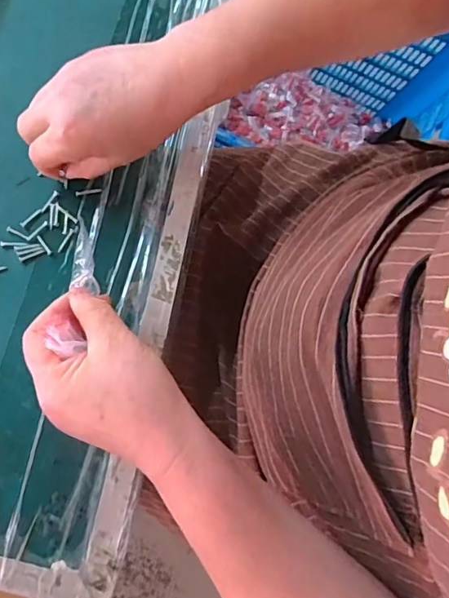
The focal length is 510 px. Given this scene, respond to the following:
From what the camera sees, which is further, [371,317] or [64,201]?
[64,201]

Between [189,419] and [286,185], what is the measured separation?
0.262 meters

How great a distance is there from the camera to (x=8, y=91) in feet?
1.276

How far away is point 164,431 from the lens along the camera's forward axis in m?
0.280

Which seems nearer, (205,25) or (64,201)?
(205,25)

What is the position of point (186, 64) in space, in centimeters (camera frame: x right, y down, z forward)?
(-2.5, -14.9, 30.8)

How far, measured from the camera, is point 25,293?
14.56 inches

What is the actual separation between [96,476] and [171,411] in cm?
12.4

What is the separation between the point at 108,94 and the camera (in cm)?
30.7

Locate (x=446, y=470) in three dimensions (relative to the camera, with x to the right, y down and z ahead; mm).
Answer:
(81, 64, 225)

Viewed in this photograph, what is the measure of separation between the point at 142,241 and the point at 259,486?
0.193 m

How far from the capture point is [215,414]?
1.405 feet

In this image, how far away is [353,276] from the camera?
0.314 meters

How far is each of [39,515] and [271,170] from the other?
1.125 ft

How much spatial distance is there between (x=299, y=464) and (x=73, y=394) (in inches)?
5.97

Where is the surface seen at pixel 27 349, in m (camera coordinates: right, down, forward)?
(-0.123, 0.031, 0.302)

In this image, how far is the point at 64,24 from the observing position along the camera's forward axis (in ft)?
1.335

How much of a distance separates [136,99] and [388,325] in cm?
19.9

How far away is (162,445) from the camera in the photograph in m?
0.280

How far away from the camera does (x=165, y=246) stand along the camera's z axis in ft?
1.305
